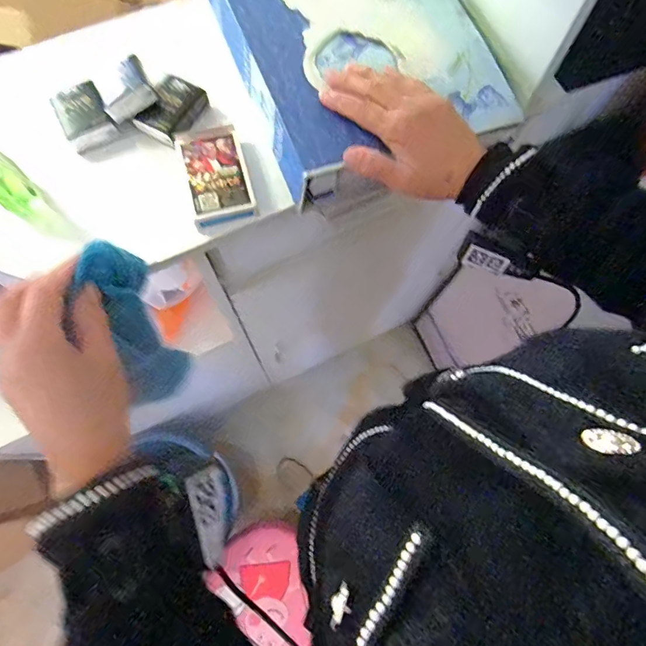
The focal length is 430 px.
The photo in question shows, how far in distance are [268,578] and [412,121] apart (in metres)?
0.986

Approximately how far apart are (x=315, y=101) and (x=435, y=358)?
0.936 m

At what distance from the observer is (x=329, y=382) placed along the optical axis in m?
1.266

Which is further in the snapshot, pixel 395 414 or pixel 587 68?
pixel 587 68

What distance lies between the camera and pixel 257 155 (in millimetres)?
431

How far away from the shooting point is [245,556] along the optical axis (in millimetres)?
981

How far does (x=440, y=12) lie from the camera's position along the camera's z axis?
1.457 ft

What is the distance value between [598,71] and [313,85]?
1.091 ft

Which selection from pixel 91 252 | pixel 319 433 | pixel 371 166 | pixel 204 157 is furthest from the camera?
pixel 319 433

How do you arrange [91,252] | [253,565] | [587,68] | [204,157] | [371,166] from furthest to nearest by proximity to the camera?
1. [253,565]
2. [587,68]
3. [204,157]
4. [371,166]
5. [91,252]

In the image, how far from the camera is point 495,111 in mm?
415

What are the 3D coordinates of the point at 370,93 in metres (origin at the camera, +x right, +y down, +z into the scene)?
(0.041, -0.202, 0.376)

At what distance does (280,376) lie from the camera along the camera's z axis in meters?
1.198

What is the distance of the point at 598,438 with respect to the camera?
18.3 centimetres

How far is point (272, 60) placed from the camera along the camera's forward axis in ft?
1.318

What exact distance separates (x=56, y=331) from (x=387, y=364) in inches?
44.18

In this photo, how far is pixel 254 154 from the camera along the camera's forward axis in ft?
1.413

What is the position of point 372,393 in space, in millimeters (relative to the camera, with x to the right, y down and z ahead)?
(153, 217, 1306)

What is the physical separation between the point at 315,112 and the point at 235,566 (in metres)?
0.963

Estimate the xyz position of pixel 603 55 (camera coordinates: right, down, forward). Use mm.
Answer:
(303, -289, 463)

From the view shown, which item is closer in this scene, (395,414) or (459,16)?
(395,414)

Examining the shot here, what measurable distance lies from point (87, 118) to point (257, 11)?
198mm

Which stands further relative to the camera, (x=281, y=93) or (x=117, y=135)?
(x=117, y=135)
